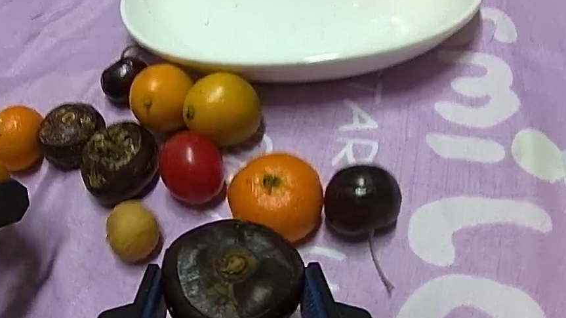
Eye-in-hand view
If a portrait-mode effect kept the foreground crisp and blurred the background, which of the small yellow fruit @ <134, 235> or the dark fruit @ <233, 278> would end up sharper?

the dark fruit

Would a gripper moving from the small yellow fruit @ <134, 235> to the dark fruit @ <233, 278> need to go rightward in the frame?

yes

Which way could the small yellow fruit @ <134, 235> slide in the image and risk hitting the dark fruit @ <233, 278>, right or left?

right

If the camera faces along -z, as in OpenGL, which would have the smaller z coordinate, the dark fruit @ <233, 278> or the small yellow fruit @ <134, 235>?

the small yellow fruit

